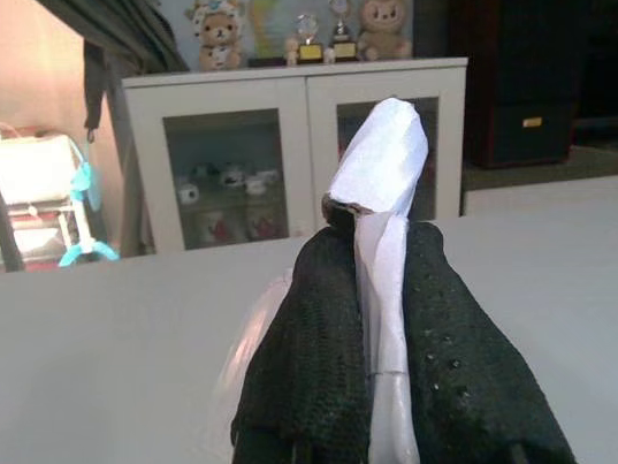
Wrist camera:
pixel [172, 51] vs pixel [399, 358], which is further away
Reply in plain English.
=> Pixel [172, 51] is further away.
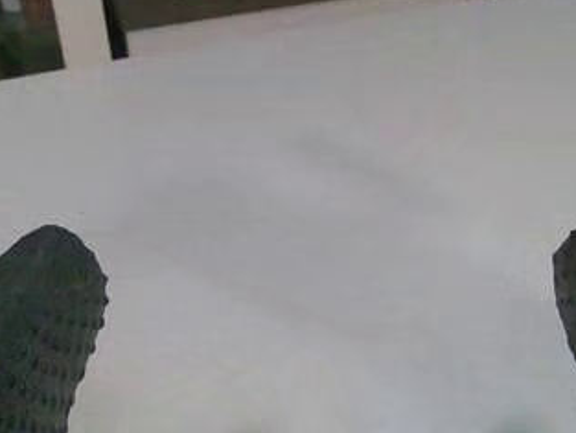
pixel [420, 362] vs pixel [372, 148], which is further away
Reply in plain English.
=> Pixel [372, 148] is further away.
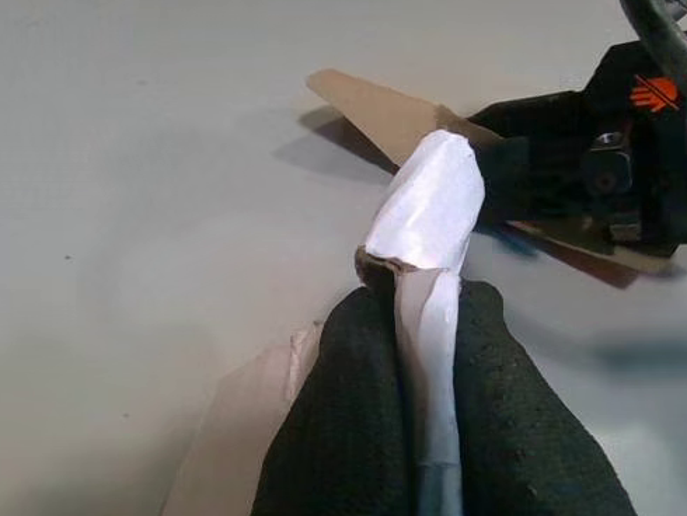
pixel [30, 502] vs pixel [55, 247], which is further away
Reply in plain English.
=> Pixel [55, 247] is further away.
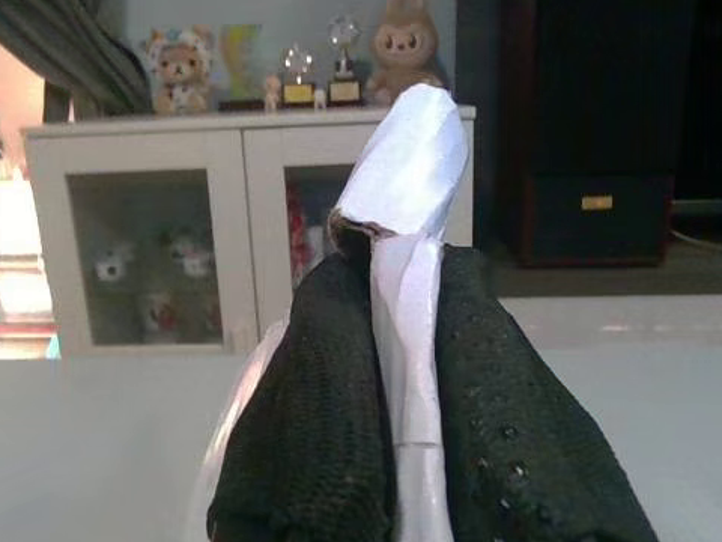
pixel [476, 318] vs pixel [226, 204], which is further away
Reply in plain English.
=> Pixel [226, 204] is further away.
